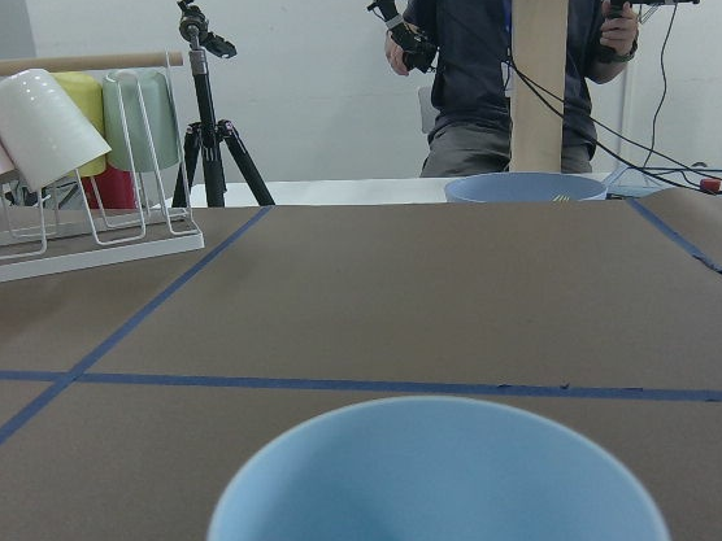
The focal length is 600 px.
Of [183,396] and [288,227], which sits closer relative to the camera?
[183,396]

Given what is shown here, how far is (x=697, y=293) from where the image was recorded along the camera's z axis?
0.400 m

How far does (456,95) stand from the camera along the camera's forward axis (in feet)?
5.082

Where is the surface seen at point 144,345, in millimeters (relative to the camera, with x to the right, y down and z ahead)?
(-133, 46, 371)

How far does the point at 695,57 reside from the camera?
231.2 centimetres

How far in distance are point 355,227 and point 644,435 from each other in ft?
1.257

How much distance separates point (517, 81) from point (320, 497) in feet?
3.824

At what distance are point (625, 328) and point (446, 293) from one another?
118mm

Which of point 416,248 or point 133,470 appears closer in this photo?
point 133,470

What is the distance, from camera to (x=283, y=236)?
0.587 metres

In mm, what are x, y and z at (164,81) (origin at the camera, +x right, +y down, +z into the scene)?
(-183, -176, 558)

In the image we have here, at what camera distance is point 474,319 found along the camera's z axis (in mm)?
381

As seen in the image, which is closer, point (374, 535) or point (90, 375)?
point (374, 535)

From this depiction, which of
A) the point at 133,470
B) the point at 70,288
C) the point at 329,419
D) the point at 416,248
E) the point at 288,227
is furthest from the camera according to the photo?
the point at 288,227

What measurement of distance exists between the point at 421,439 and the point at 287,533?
3.6 cm

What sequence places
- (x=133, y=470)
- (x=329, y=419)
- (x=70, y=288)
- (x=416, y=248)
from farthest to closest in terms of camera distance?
1. (x=416, y=248)
2. (x=70, y=288)
3. (x=133, y=470)
4. (x=329, y=419)

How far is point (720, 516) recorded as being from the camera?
213 mm

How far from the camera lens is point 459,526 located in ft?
0.461

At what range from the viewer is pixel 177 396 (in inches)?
12.28

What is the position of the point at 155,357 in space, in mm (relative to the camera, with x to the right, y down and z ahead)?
(-121, 51, 355)

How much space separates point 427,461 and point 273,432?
0.150m

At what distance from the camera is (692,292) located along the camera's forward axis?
402mm

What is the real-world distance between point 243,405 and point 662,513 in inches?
7.33
